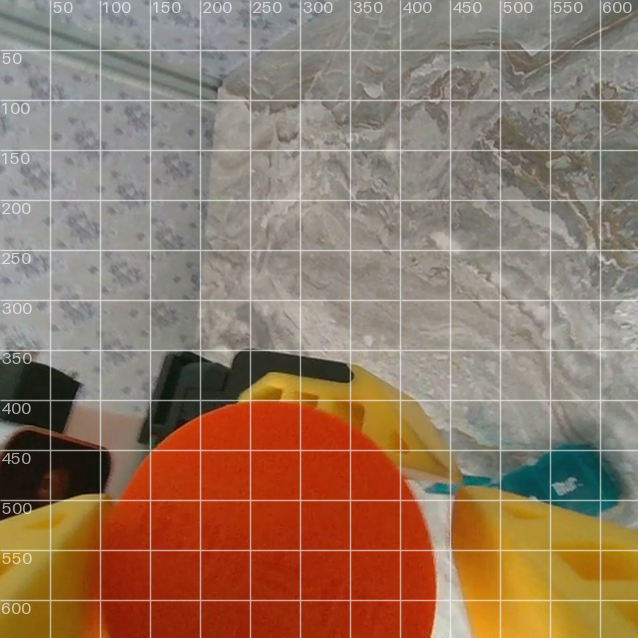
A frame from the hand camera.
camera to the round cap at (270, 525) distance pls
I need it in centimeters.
7.4
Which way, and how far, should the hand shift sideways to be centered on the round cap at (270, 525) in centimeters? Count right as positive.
-0.2
